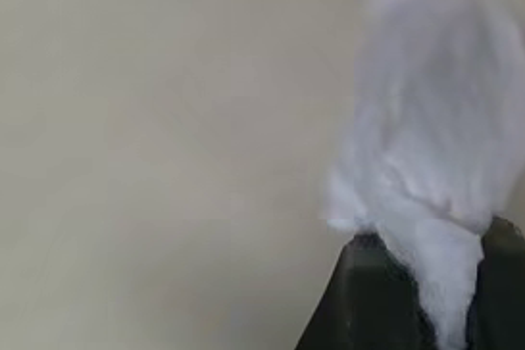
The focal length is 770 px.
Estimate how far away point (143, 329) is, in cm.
10.4
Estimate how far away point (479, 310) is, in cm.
6.9
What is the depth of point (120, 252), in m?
0.108
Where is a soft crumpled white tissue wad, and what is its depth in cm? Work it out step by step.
Position in the image: (435, 141)
Endpoints: (336, 157), (511, 195)
Apparent span = √((511 − 336)² + (195 − 157)²) = 179 px
Physical span ≈ 2.1 cm
Distance from the camera = focal length × physical span ÷ apparent span = 770 × 2.1 ÷ 179 = 9.0 cm
